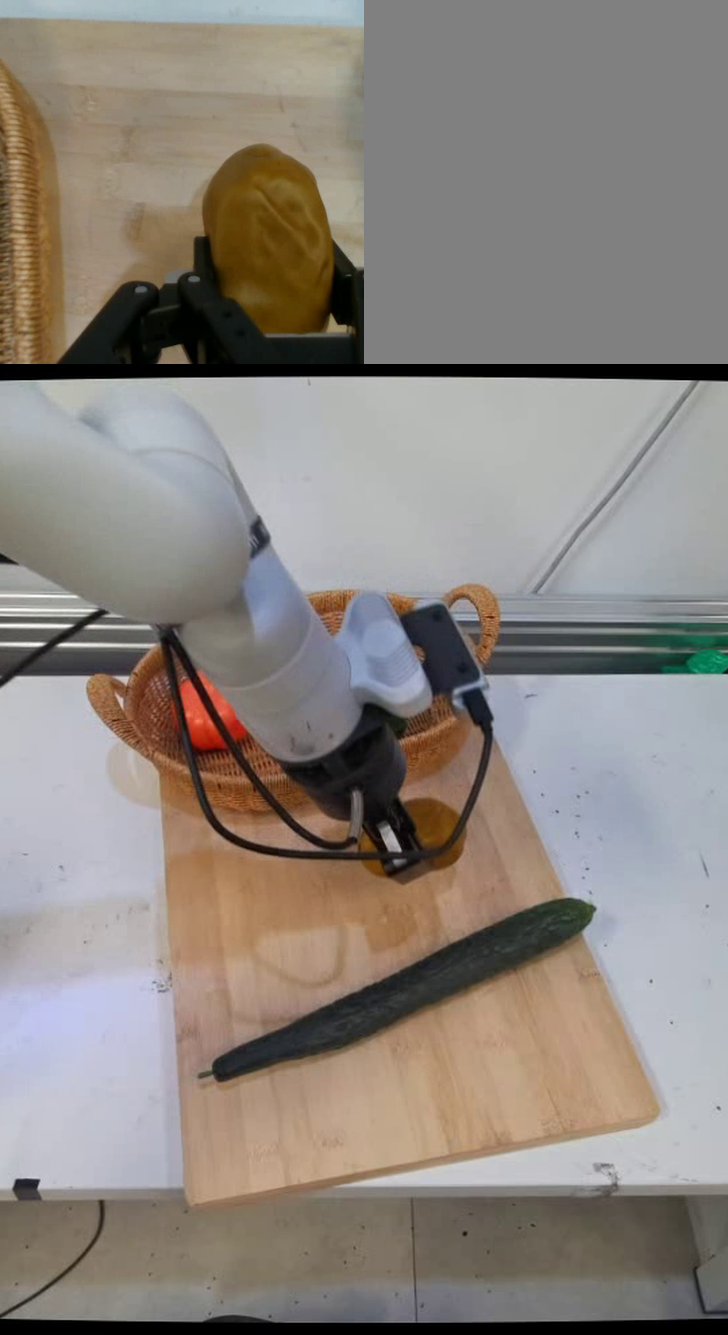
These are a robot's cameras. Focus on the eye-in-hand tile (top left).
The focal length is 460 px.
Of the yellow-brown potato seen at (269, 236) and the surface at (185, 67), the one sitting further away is the surface at (185, 67).
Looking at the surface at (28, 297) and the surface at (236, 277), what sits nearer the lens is the surface at (236, 277).
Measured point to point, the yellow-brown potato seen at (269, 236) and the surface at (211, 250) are 0.9 inches apart.
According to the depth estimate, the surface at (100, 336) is 4.4 inches from the camera.
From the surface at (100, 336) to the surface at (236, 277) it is 2.1 inches.
